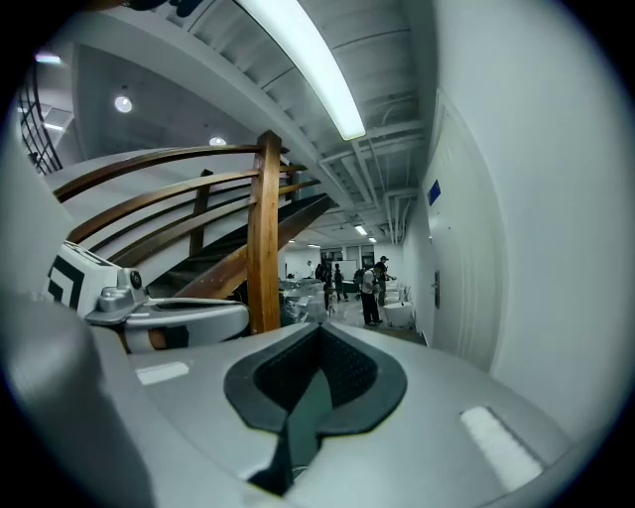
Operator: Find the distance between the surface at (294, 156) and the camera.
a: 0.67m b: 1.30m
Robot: b: 1.30m
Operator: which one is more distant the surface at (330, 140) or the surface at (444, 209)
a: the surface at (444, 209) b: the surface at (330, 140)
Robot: b: the surface at (330, 140)
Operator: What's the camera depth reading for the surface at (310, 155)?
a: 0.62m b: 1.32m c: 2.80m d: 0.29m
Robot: b: 1.32m
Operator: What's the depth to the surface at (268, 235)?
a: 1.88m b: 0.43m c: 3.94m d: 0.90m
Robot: d: 0.90m
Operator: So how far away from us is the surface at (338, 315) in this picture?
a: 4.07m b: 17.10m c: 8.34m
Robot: a: 4.07m
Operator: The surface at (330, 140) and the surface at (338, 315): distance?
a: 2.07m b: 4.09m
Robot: b: 4.09m
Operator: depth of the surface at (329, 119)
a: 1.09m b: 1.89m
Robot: a: 1.09m
